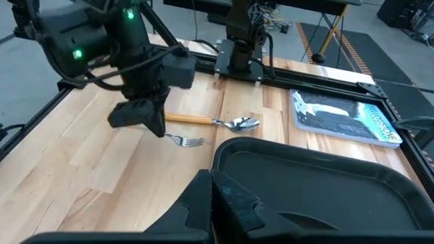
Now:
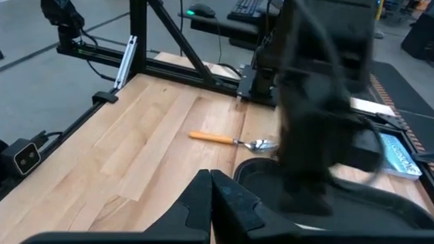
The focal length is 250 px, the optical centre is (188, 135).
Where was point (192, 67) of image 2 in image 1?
[165, 45]
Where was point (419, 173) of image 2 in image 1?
[400, 141]
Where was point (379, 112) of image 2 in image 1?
[359, 81]
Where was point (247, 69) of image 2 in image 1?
[224, 44]
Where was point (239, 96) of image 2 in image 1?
[216, 73]
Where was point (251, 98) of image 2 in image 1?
[229, 74]
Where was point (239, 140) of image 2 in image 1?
[218, 120]
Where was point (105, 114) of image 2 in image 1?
[72, 101]
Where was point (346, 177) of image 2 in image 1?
[327, 150]
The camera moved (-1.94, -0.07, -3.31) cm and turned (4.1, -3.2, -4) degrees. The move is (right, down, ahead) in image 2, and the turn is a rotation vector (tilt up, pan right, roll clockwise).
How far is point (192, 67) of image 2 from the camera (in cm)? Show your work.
Same point in image 1: (165, 45)
Lens distortion: small
Without the rotation = (165, 45) rotated by (-4.1, 3.2, 4) degrees = (185, 64)
Disparity in x = 185 - 192 = -7 px, too small to triangulate
Estimated depth ≈ 82.4 cm
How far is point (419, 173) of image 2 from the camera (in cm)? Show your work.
Same point in image 1: (400, 141)
Lens distortion: small
Without the rotation = (400, 141) rotated by (-4.1, 3.2, 4) degrees = (425, 176)
Disparity in x = 425 - 419 = 6 px, too small to triangulate
Estimated depth ≈ 54.1 cm
